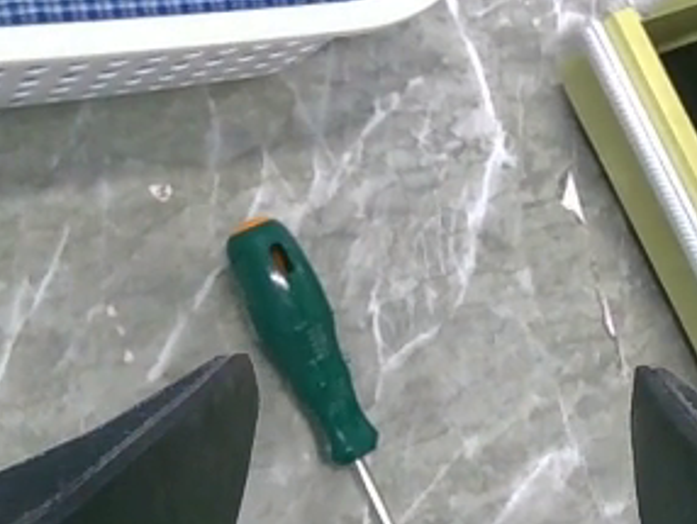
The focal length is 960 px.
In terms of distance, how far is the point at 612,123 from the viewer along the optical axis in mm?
393

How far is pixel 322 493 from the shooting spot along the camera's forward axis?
0.332 m

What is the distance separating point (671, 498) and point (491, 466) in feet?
0.816

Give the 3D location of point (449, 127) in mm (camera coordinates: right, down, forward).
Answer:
(43, -56, 399)

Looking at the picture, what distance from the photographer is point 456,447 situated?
0.357 metres

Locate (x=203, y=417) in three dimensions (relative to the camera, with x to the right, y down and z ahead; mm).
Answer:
(-18, 20, 127)

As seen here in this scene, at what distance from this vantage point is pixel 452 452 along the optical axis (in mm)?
355

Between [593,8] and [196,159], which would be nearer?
[196,159]

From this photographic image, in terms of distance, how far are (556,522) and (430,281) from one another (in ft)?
0.348

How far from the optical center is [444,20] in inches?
16.31

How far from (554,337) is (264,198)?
0.131m

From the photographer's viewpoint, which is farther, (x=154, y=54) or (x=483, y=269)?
(x=483, y=269)

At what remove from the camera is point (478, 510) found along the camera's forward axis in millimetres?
352

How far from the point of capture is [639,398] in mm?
141

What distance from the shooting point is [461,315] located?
37.4 centimetres

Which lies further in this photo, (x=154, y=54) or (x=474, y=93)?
(x=474, y=93)

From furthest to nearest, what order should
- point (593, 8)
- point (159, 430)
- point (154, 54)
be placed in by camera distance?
1. point (593, 8)
2. point (154, 54)
3. point (159, 430)

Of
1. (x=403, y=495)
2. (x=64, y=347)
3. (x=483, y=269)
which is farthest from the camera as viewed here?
(x=483, y=269)

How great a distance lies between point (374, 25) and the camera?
0.952 feet

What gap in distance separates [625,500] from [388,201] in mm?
155

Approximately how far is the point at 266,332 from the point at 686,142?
174mm

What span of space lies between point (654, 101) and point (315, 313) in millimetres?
155

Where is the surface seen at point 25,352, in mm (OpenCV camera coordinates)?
(-99, 28, 311)
